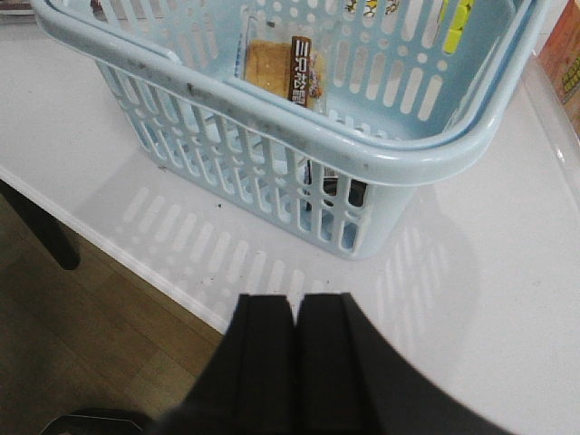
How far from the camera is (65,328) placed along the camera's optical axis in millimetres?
1182

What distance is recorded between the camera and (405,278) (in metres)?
0.39

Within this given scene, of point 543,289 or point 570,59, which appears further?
point 570,59

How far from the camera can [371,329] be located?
0.10 metres

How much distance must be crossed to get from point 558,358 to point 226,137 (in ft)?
1.01

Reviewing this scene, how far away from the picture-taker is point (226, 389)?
7.9 centimetres

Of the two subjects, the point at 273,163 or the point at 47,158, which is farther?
the point at 47,158

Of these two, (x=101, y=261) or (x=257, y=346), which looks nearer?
(x=257, y=346)

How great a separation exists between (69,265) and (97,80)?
89.1 cm

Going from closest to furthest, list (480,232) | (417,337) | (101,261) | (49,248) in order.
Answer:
(417,337), (480,232), (49,248), (101,261)

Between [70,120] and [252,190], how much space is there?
248 millimetres

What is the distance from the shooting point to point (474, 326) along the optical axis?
36.6 cm

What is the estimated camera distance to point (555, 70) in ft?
1.64

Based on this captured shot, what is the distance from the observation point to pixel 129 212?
1.384 ft

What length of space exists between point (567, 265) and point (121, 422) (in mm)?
1010

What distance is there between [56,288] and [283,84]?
1.08 metres

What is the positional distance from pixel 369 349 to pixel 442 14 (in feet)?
1.18

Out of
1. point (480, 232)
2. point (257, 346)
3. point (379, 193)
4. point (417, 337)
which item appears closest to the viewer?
point (257, 346)

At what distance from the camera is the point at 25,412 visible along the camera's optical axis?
3.496 feet

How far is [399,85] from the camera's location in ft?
1.42

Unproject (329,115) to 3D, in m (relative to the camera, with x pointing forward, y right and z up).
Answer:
(0.484, 0.046, 0.099)

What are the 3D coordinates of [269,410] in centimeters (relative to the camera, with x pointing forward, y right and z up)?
(7.3, -0.3, -3.3)

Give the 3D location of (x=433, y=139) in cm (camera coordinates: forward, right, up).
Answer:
(22.7, 7.4, 3.4)
